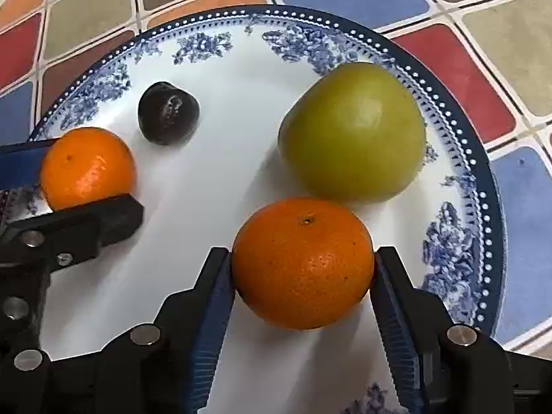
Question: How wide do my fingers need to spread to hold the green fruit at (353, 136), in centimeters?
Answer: Around 4.4 centimeters across.

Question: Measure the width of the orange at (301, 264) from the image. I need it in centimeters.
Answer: Probably around 3.9 centimeters.

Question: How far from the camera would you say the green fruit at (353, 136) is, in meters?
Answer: Somewhere near 0.117 meters.

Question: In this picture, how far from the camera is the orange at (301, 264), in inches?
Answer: Around 4.0 inches.

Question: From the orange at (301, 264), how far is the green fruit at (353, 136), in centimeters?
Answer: Around 3.9 centimeters, point to point.

